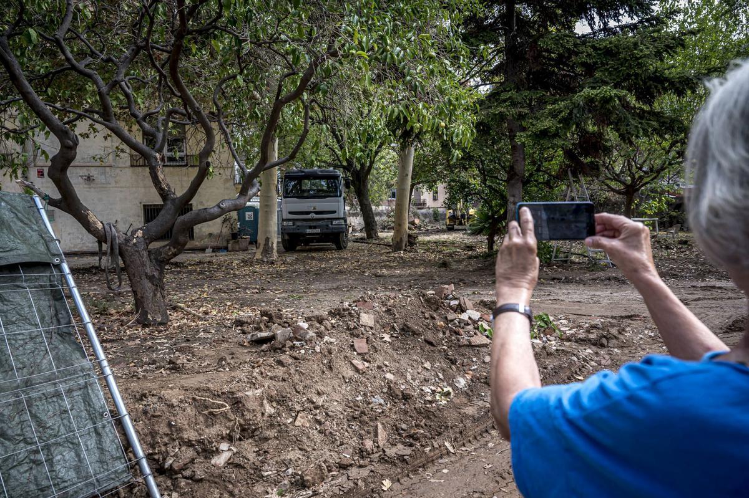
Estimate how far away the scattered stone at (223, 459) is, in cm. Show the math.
Edge pixels: (229, 450), (214, 467)
Physical size ≈ 15.8 cm
Size in the image = √((229 - 214)² + (467 - 450)²) = 23 px
Focal length ≈ 520 px
Distance = focal length · physical size / size in the image = 520 · 15.8 / 23 = 357.2 cm
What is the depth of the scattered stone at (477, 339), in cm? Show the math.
Edge pixels: (460, 340), (490, 341)
Physical size ≈ 33.3 cm
Size in the image = √((490 - 460)² + (341 - 340)²) = 30 px
Distance = focal length · physical size / size in the image = 520 · 33.3 / 30 = 577.2 cm
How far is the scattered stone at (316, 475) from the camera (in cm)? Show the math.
Edge pixels: (301, 483), (327, 468)
Physical size ≈ 20.6 cm
Size in the image = √((327 - 301)² + (483 - 468)²) = 30 px
Distance = focal length · physical size / size in the image = 520 · 20.6 / 30 = 357.1 cm
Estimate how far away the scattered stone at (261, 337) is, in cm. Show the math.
Edge pixels: (247, 338), (275, 336)
Physical size ≈ 29.0 cm
Size in the image = √((275 - 247)² + (338 - 336)²) = 28 px
Distance = focal length · physical size / size in the image = 520 · 29.0 / 28 = 538.6 cm
